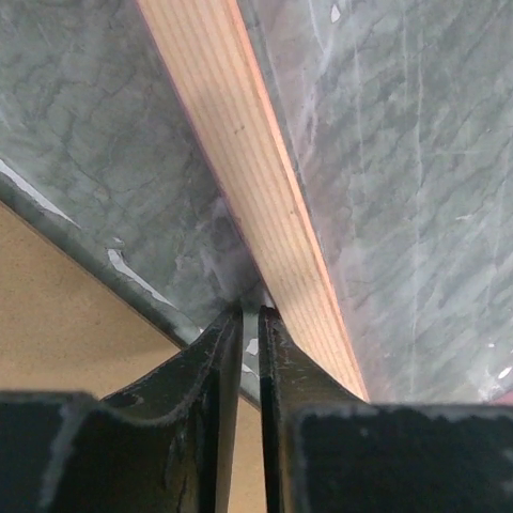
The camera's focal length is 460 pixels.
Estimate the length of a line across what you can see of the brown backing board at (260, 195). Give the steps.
Real span ≈ 1.9 cm
Edge pixels: (231, 208), (297, 179)
Span in the image = √((297 − 231)² + (208 − 179)²) = 72 px
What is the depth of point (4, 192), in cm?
10.9
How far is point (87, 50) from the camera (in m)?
0.10
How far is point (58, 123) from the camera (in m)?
0.10
